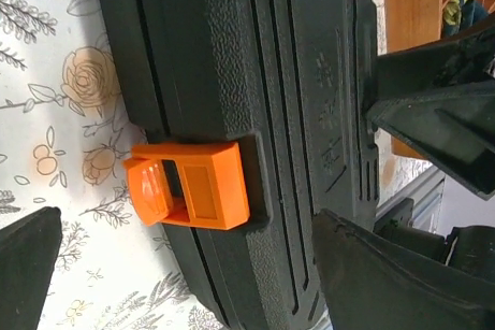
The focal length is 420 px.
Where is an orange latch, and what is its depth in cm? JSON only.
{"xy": [209, 168], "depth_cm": 16.6}
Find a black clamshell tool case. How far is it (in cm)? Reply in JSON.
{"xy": [238, 8], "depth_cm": 13.9}
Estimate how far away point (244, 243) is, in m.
0.184
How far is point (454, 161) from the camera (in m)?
0.234
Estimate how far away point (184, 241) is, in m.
0.213
